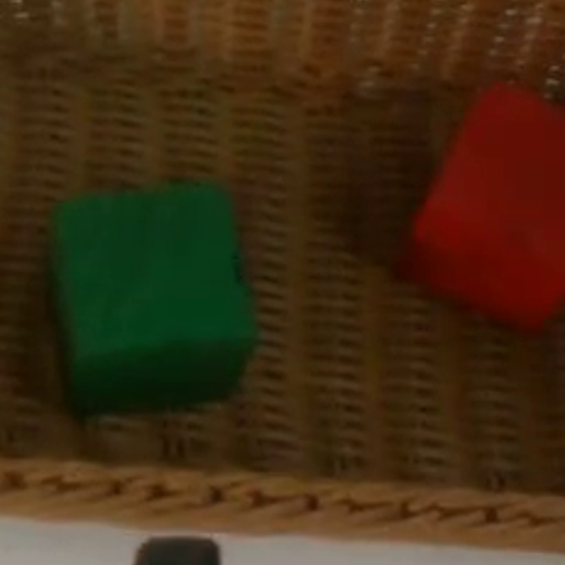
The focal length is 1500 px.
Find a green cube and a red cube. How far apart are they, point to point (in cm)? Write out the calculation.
Green cube: at (152, 297), depth ≈ 40.2 cm
Red cube: at (522, 204), depth ≈ 42.8 cm
Difference in the image plane ≈ 10.8 cm
Depth difference = 42.8 - 40.2 = 2.6 cm
Distance = √(difference in the image plane² + depth difference²) = √(10.8² + 2.6²) = 11.1 cm
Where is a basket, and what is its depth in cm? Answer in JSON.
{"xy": [287, 502], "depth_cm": 37.9}
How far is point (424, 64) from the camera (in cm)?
49.4
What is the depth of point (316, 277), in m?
0.47
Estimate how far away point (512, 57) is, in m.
0.49
